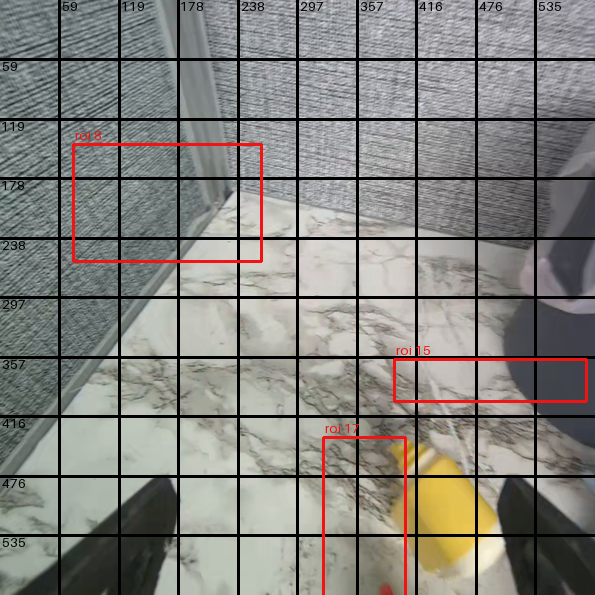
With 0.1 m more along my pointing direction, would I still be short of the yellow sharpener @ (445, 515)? no
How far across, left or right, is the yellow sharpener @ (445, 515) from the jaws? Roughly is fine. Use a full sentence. For the fingers to line up with the yellow sharpener @ (445, 515), the hand should shift 0.07 m right.
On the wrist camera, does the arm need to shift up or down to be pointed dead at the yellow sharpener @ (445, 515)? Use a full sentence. To point straight at the yellow sharpener @ (445, 515), the robot's hand shifts in its camera picture down.
